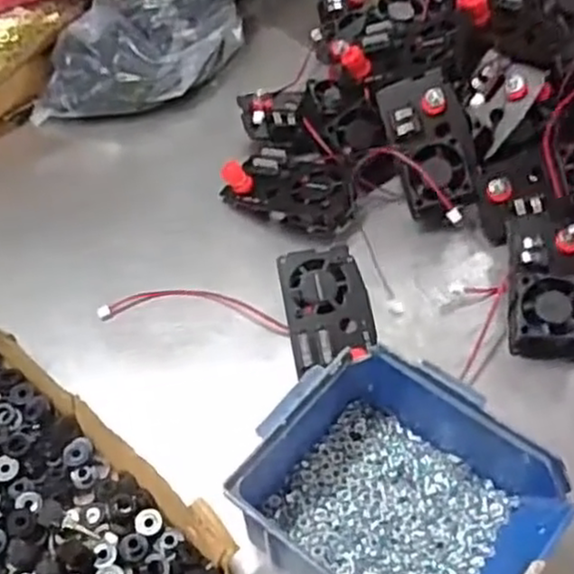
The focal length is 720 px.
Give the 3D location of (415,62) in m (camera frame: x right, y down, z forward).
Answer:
(0.092, -0.161, 0.549)

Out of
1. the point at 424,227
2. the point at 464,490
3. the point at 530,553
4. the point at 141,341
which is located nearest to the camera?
the point at 530,553

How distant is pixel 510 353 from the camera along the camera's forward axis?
1.535 ft

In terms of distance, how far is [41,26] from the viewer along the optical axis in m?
0.598

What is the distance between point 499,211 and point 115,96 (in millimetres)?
306

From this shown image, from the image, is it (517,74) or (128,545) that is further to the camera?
(517,74)

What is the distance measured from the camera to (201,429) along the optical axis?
41.4 centimetres

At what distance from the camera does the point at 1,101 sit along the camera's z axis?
0.579 m

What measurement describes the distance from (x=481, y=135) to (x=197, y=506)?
0.345m

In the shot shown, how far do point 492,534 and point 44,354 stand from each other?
0.292 m

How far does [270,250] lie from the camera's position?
52.5cm

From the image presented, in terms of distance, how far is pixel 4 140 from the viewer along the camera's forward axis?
0.585m

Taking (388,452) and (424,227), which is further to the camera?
(424,227)

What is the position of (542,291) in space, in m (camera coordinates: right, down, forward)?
(0.158, 0.004, 0.465)

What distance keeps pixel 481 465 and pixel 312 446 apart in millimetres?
95

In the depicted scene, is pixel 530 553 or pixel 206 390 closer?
pixel 530 553

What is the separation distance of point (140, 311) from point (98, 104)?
7.66 inches

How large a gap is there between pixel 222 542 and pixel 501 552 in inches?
5.58

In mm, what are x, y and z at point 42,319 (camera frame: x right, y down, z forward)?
(-168, 22, 482)

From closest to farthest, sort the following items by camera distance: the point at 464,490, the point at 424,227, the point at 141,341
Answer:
1. the point at 464,490
2. the point at 141,341
3. the point at 424,227

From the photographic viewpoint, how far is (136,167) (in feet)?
1.868

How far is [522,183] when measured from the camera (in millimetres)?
526

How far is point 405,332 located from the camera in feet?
1.573
